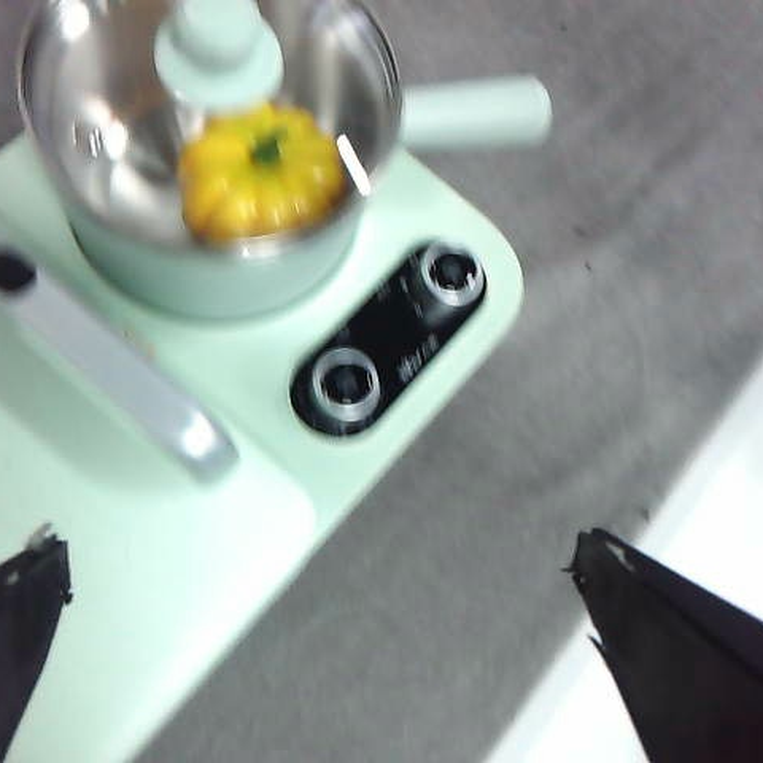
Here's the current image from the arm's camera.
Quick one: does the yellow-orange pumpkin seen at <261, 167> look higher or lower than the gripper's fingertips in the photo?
Higher.
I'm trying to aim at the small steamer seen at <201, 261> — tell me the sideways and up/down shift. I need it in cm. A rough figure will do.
Left: 5 cm, up: 2 cm.
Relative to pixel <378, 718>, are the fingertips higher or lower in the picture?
Higher.
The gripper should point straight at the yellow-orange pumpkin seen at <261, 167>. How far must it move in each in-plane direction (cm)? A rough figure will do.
Left: 3 cm, up: 5 cm.
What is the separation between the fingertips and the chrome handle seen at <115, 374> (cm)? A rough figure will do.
18 cm.
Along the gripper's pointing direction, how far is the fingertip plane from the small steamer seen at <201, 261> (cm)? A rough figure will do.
18 cm.
